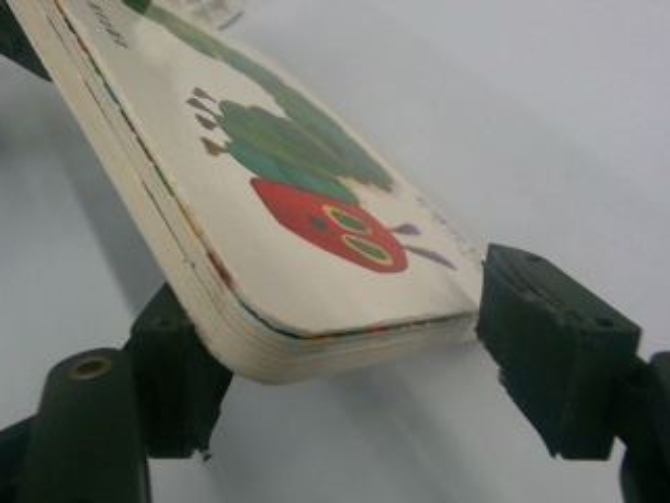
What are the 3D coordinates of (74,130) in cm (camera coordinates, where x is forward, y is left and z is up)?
(24.6, 14.5, 6.7)

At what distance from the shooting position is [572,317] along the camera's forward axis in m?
0.074

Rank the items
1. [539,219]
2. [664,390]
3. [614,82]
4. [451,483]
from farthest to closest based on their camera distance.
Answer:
[614,82] → [539,219] → [451,483] → [664,390]

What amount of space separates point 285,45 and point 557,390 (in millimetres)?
246

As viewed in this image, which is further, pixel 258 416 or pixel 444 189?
pixel 444 189

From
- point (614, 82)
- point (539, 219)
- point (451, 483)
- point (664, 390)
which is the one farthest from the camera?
point (614, 82)

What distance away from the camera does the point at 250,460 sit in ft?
0.483

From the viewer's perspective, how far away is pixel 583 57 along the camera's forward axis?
231 mm

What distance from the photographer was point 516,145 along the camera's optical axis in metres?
0.205

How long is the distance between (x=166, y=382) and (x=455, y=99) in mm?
200

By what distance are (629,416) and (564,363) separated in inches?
0.43

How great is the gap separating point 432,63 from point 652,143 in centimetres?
10.8

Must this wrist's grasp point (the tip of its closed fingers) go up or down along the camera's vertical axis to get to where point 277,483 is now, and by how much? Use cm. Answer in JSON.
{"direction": "down", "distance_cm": 6.7}

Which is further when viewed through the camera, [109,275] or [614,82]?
[614,82]

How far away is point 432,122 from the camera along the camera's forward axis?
218 millimetres

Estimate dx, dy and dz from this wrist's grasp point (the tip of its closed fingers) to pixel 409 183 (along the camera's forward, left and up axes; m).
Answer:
(0.087, -0.027, 0.036)

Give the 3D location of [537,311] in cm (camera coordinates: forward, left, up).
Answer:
(8.0, -3.5, -1.0)

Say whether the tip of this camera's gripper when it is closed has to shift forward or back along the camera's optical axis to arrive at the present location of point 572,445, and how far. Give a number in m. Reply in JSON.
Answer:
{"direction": "back", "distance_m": 0.037}

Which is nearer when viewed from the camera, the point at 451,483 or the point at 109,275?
the point at 451,483

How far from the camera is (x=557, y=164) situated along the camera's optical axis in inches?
7.76

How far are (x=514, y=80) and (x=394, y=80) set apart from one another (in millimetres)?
59

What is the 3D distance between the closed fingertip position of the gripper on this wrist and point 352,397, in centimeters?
6.0

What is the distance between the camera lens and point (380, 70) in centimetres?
24.2

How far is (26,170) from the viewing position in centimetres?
23.4

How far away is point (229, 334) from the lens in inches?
2.65

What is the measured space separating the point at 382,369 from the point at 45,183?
19.4 centimetres

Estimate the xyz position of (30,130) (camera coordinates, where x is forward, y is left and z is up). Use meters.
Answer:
(0.251, 0.173, 0.068)
